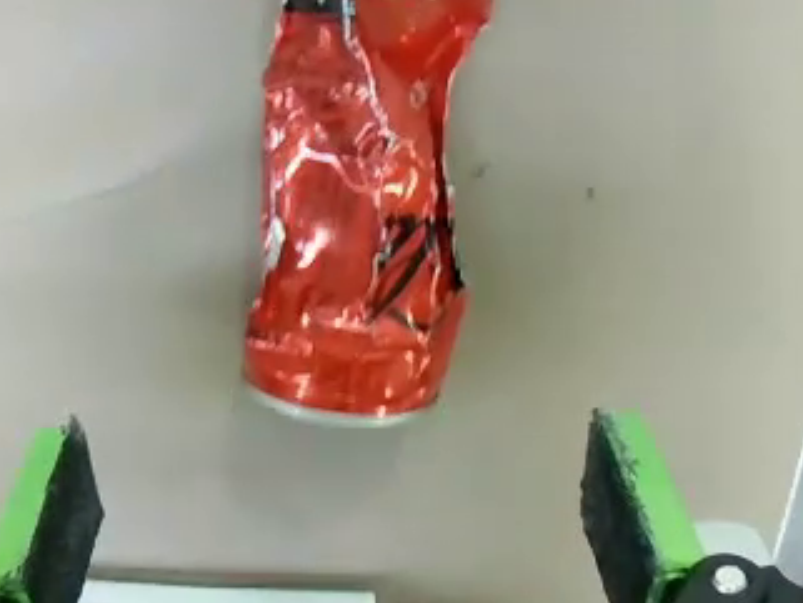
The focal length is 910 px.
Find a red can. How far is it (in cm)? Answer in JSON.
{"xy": [368, 183], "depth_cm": 20.4}
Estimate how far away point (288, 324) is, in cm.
21.0
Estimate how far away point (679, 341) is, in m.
0.260
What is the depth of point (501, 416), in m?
0.259
